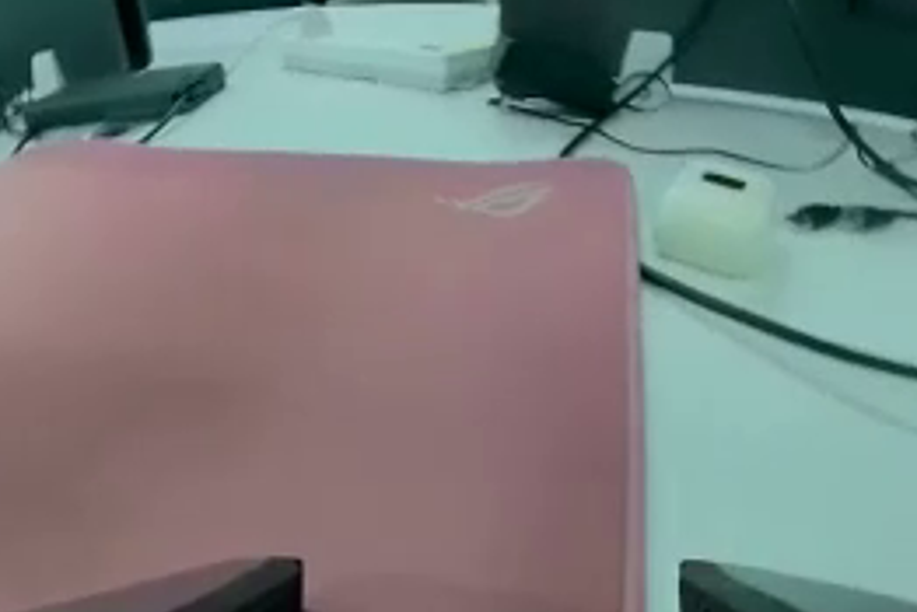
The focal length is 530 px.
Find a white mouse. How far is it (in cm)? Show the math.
Pixel: (719, 229)
Opposite edges: (653, 209), (778, 229)
Apparent size = sqrt((778 - 653)^2 + (229 - 209)^2) = 127 px
Real size: about 5.4 cm
Distance = focal length * real size / apparent size = 530 * 5.4 / 127 = 22.5 cm
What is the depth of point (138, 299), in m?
0.198
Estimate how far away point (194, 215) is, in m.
0.250
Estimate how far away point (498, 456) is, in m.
0.143
